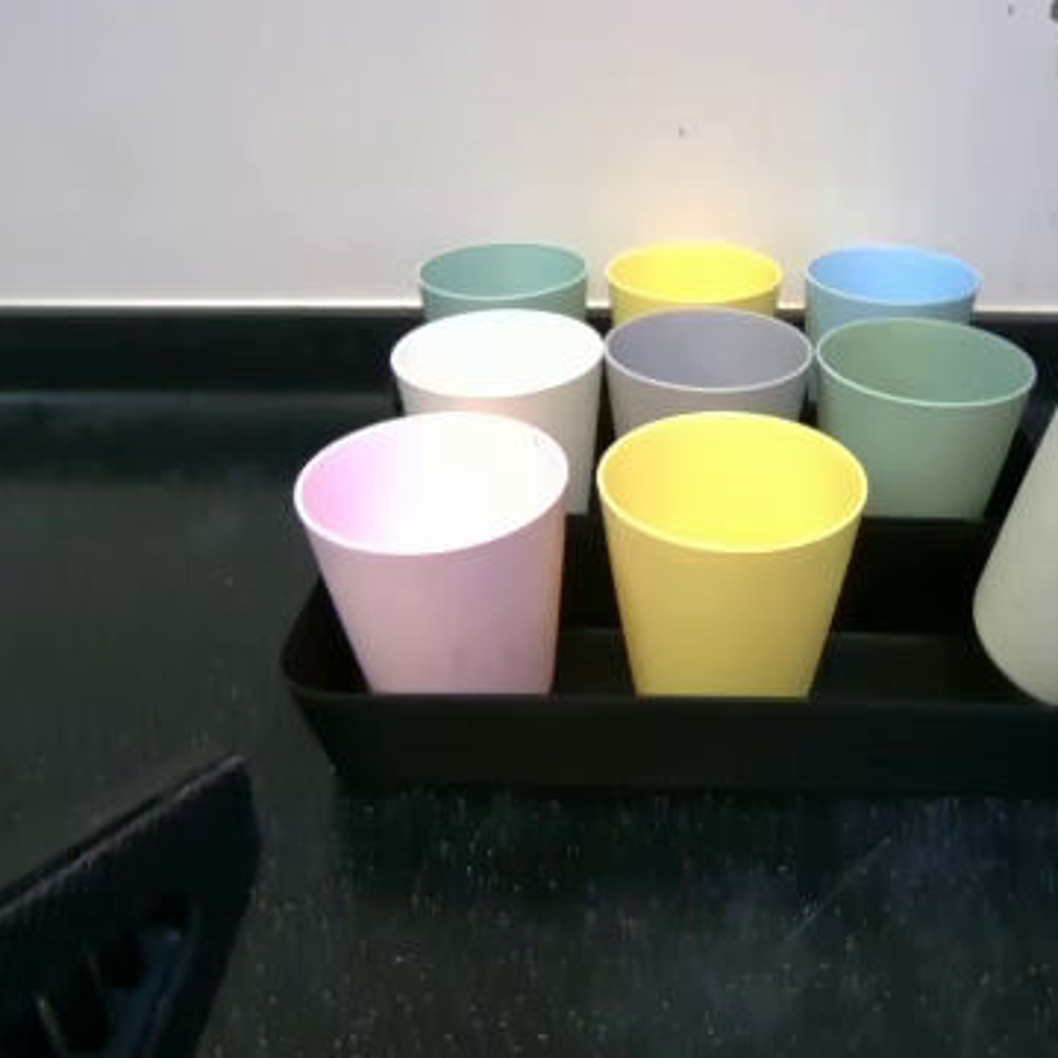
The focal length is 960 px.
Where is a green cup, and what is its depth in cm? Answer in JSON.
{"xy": [897, 362], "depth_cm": 35.8}
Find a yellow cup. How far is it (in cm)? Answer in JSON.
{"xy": [733, 489], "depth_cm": 29.5}
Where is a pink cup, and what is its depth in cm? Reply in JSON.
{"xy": [427, 495], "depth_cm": 28.7}
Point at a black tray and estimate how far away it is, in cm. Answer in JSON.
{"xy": [909, 724], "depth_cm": 25.7}
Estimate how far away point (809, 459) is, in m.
0.282
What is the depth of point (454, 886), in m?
0.258
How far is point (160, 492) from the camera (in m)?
0.421
